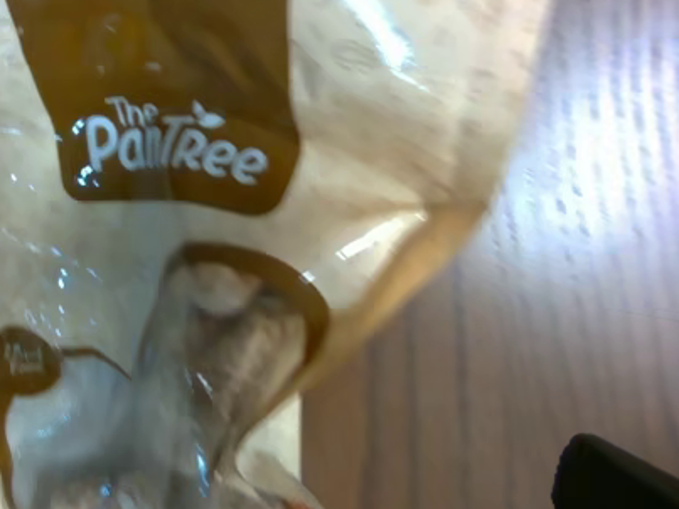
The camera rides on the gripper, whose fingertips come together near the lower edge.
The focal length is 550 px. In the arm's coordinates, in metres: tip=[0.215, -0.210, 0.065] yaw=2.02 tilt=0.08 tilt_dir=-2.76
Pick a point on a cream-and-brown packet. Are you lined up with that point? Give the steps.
Cream-and-brown packet: pixel (208, 152)
Going straight down, the gripper lands at: (260, 381)
Error right in the image: about -0.012 m
Error up in the image: about 0.051 m
Image right, in the arm's axes = (cos(yaw), sin(yaw)) = (cos(2.02), sin(2.02)) = (-0.434, 0.901)
Image up, in the arm's axes = (-sin(yaw), cos(yaw)) = (-0.901, -0.434)
Move = error right * image right + error up * image up = -0.012 * (-0.434, 0.901) + 0.051 * (-0.901, -0.434) = (-0.041, -0.033) m
Goal = tip + move = (0.215, -0.210) + (-0.041, -0.033) = (0.174, -0.243) m
Distance to move = sqrt((-0.041)^2 + (-0.033)^2) = 0.053 m
Lined up (within 0.02 m)? 0.053 >= 0.02, so no
